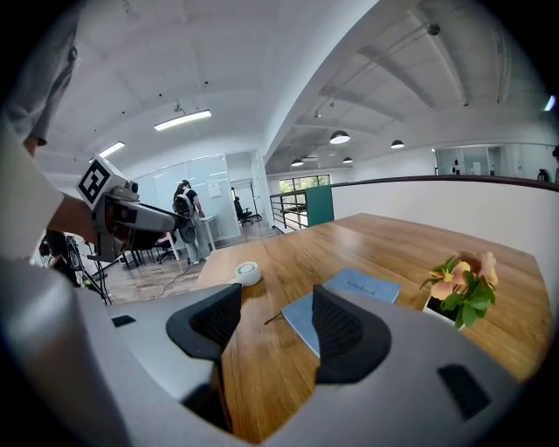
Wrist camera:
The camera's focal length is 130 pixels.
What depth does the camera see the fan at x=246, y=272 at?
approximately 336 mm
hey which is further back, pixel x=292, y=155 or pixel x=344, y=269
pixel x=292, y=155
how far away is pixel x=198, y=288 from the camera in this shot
approximately 341 mm
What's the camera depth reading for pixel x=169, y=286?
approximately 1514 mm
